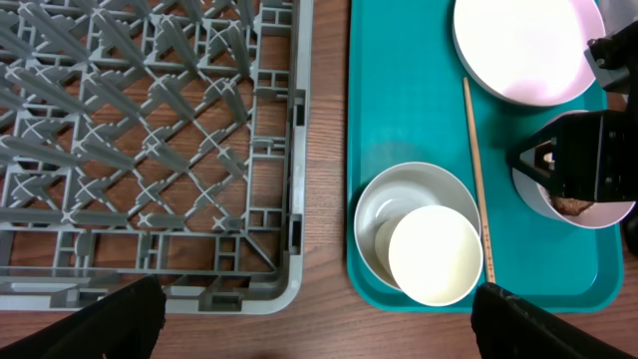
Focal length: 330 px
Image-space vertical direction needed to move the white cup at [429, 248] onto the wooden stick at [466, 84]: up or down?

up

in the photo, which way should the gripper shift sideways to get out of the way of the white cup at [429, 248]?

left

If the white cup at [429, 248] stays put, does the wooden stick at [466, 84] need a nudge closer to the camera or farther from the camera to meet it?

closer

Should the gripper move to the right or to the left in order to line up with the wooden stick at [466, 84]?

right

